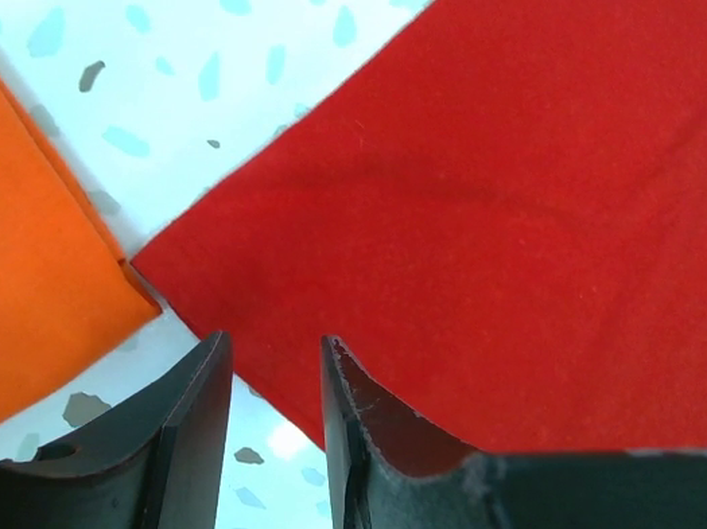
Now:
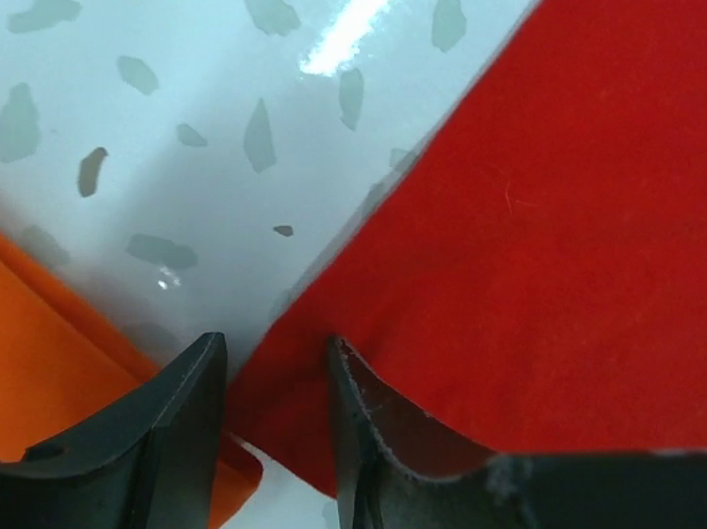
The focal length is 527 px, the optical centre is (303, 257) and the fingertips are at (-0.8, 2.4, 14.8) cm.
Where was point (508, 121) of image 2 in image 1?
[373, 99]
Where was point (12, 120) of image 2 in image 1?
[46, 30]
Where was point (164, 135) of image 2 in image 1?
[146, 62]
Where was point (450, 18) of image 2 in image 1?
[347, 27]
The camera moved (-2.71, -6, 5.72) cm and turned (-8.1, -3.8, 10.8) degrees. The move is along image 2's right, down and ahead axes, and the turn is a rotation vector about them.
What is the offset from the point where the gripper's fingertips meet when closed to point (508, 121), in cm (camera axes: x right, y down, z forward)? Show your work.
Match in image 1: (373, 99)
Lens distortion: small
With the camera's turn undone = (373, 99) rotated by (8.1, 3.8, -10.8) degrees = (373, -3)
Shift in x = 373 − 508 = -135 px
Pixels from centre = 373 − 303 = 70 px
Depth = (focal length × move right − pixels from centre × move ahead) / shift = (527 × (-2.71) − 70 × 5.72) / (-135) = (-1428.17 − 400.4) / (-135) = -1828.57 / (-135) = 13.5 cm
Right of the camera = (x − centre x) × depth / focal length = (508 − 303) × 13.5 / 527 = 5.3 cm
Down from the camera = (y − centre y) × depth / focal length = (121 − 257) × 13.5 / 527 = -3.5 cm
From the fingertips = (right, down, depth) − fingertips = (5.3, -3.5, 13.5) − (-0.8, 2.4, 14.8) = (6.1, -5.9, -1.3) cm
Would closing now pinch that exact spot? no
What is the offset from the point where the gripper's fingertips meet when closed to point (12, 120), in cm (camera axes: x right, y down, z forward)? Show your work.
Match in image 1: (46, 30)
Lens distortion: small
With the camera's turn undone = (46, 30) rotated by (8.1, 3.8, -10.8) degrees = (27, -2)
Shift in y = -2 − 120 = -122 px
Pixels from centre = -2 − 257 = -259 px
Depth = (focal length × move down − pixels from centre × move ahead) / shift = (527 × (-6) − (-259) × 5.72) / (-122) = (-3162 − (-1481.48)) / (-122) = -1680.52 / (-122) = 13.8 cm
Right of the camera = (x − centre x) × depth / focal length = (12 − 303) × 13.8 / 527 = -7.6 cm
Down from the camera = (y − centre y) × depth / focal length = (120 − 257) × 13.8 / 527 = -3.6 cm
From the fingertips = (right, down, depth) − fingertips = (-7.6, -3.6, 13.8) − (-0.8, 2.4, 14.8) = (-6.8, -6.0, -1.0) cm
Would closing now pinch that exact spot? no
